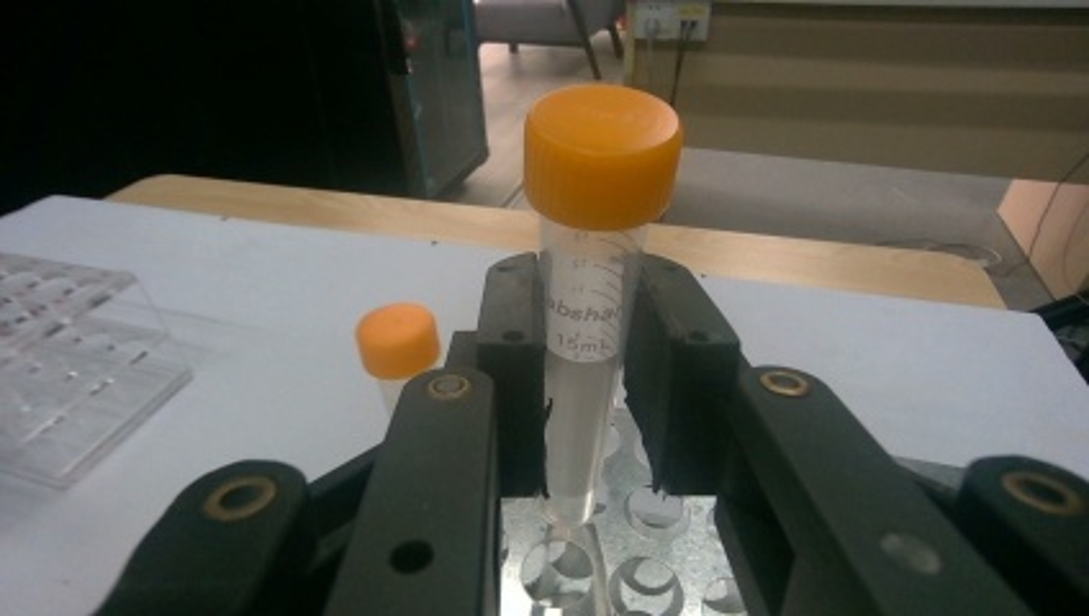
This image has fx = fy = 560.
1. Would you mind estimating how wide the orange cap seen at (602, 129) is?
1.7 centimeters
